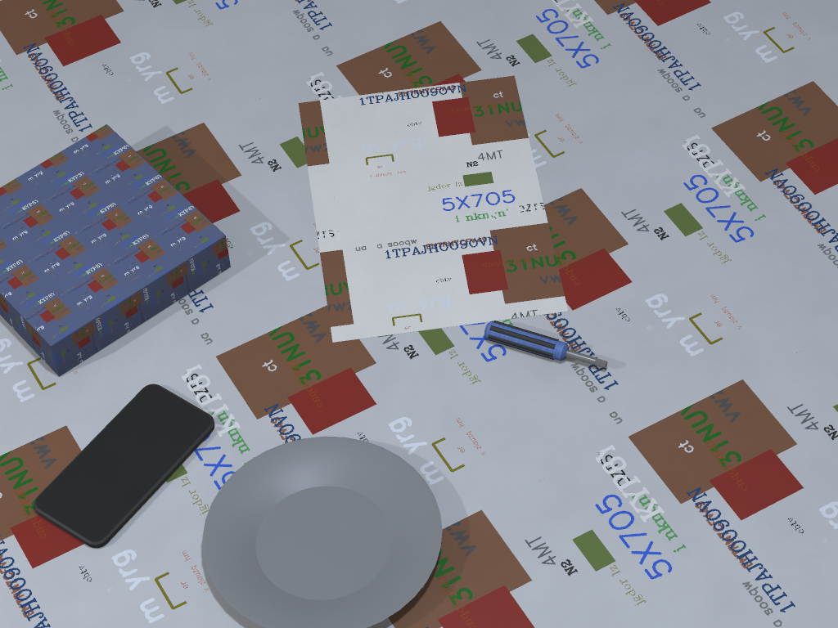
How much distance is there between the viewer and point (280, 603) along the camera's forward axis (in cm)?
187.4

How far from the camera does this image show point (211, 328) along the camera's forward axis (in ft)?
6.787

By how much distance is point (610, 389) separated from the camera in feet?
6.585

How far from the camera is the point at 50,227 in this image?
6.863 ft

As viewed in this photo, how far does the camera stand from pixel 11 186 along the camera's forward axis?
212.5 centimetres

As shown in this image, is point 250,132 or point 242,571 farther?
point 250,132

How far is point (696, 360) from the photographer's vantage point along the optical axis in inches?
79.65

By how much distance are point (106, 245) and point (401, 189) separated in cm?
28.1

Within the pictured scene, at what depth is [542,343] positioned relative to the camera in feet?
6.627

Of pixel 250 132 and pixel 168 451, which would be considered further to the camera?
pixel 250 132

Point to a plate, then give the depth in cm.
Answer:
(322, 535), 192.0 cm

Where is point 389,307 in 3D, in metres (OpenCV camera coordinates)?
(-0.026, -0.006, 2.075)

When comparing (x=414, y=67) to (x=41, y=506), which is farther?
(x=414, y=67)

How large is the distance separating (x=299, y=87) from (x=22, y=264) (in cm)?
34.8

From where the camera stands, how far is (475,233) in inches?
83.67

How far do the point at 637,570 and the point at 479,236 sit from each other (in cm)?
38.2

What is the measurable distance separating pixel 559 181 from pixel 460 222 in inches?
4.08

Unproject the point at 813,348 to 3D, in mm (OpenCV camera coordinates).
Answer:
(342, 30, 2026)

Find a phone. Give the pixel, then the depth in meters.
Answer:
[123, 465], 1.968 meters
